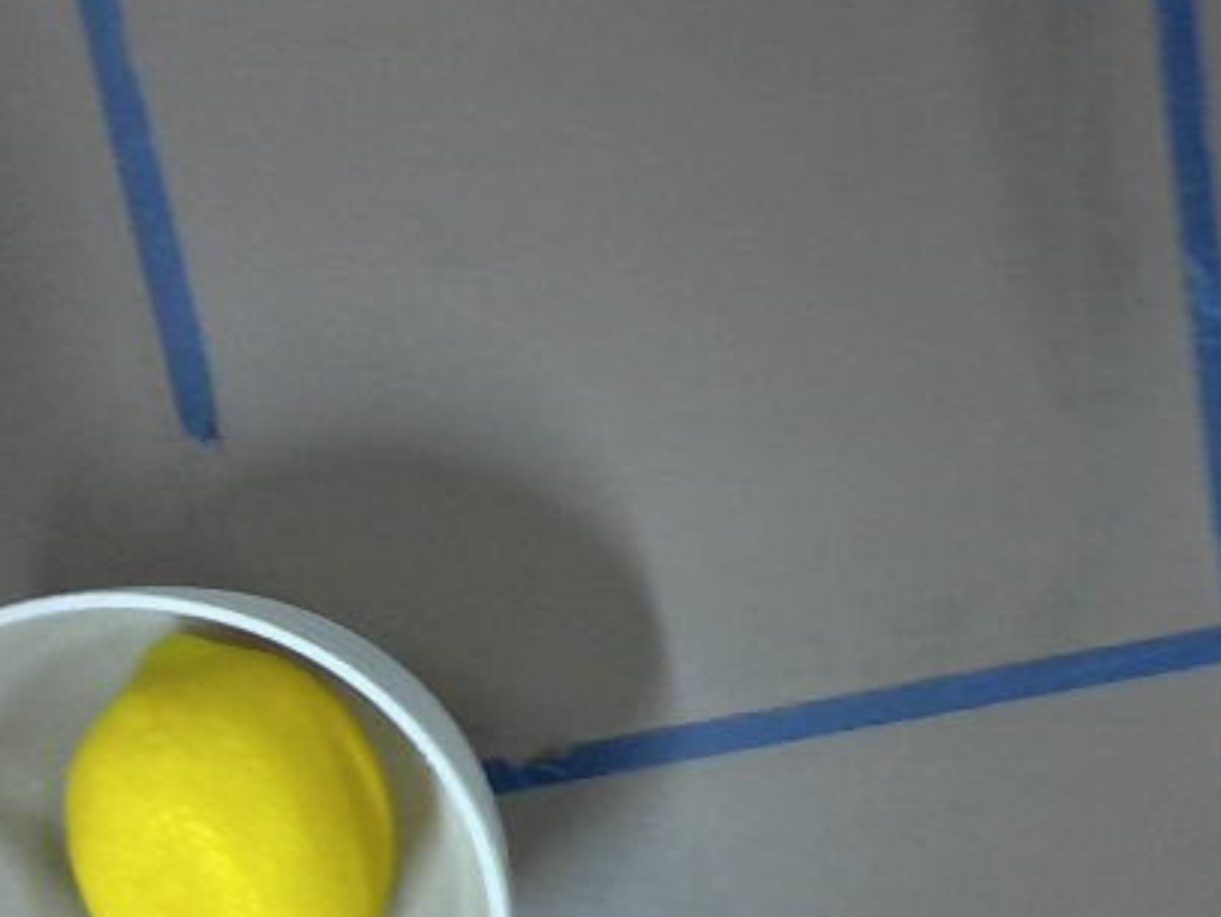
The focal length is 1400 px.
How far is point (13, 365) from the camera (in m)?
0.332
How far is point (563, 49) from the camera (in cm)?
32.2
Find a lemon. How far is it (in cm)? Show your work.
Pixel: (227, 807)
Endpoints: (76, 754), (387, 904)
Apparent size = sqrt((387 - 76)^2 + (904 - 754)^2) = 345 px
Real size ≈ 7.5 cm
Distance = focal length * real size / apparent size = 1400 * 7.5 / 345 = 30.4 cm
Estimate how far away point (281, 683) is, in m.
0.313
